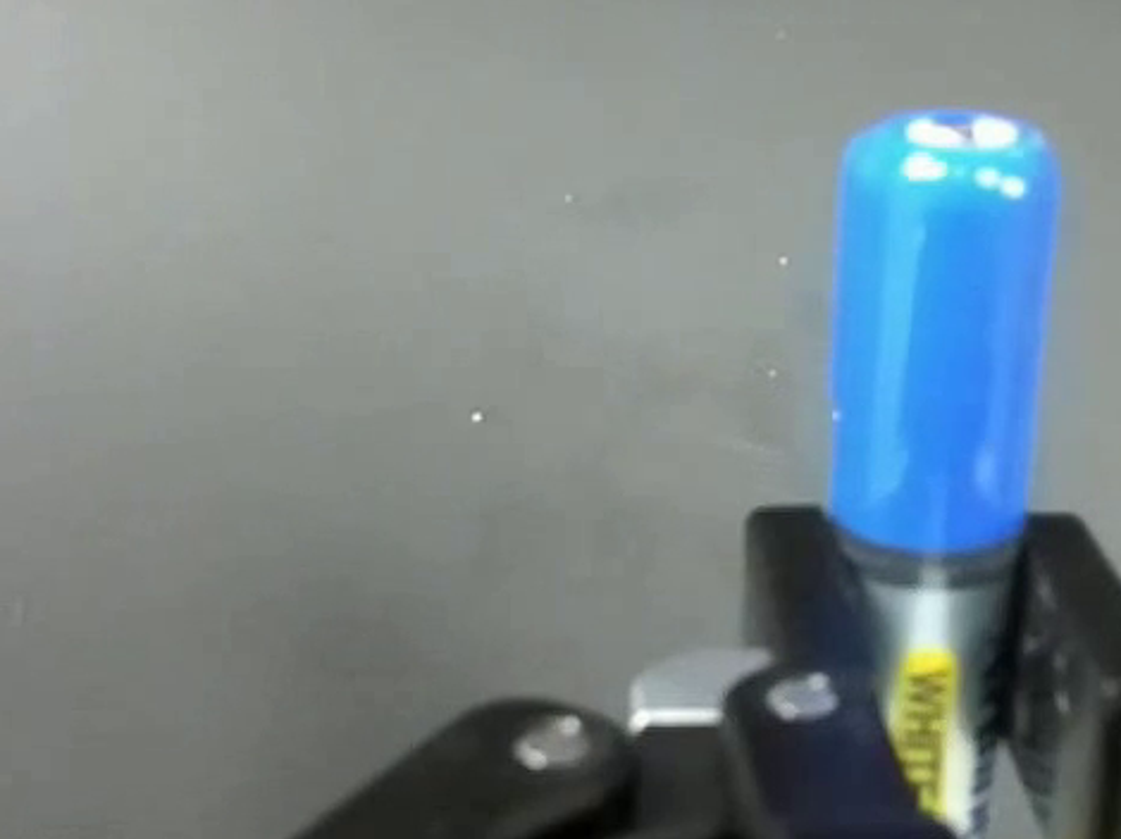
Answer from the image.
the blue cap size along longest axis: 40 millimetres
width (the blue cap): 19 millimetres
